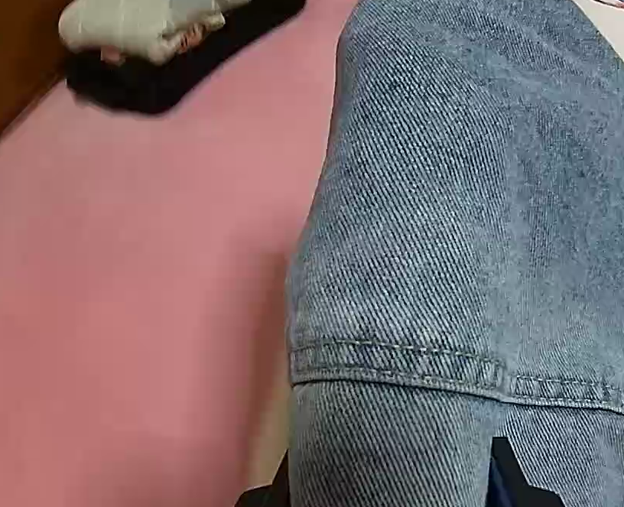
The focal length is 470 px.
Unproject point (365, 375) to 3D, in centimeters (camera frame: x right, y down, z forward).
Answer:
(1.1, 2.6, 9.7)

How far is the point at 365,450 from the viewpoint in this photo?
9.0 centimetres

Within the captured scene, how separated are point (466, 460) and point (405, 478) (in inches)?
0.61

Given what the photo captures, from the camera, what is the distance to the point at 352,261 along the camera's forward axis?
0.11 m

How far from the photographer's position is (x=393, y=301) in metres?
0.10

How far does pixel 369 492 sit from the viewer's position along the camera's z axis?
0.09m

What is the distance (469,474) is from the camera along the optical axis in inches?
3.58

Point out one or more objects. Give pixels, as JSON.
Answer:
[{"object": "pink bed", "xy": [88, 271]}, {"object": "blue denim garment", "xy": [516, 240]}]

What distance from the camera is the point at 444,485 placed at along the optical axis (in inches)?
3.45

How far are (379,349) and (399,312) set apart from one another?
0.01 metres

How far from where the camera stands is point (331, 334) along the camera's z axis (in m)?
0.10

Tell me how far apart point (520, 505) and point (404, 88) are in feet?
0.40

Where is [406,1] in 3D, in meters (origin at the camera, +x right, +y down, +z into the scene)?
(0.031, -0.097, 0.159)

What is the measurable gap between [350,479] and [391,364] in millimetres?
26

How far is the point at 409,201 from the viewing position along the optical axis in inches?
4.74
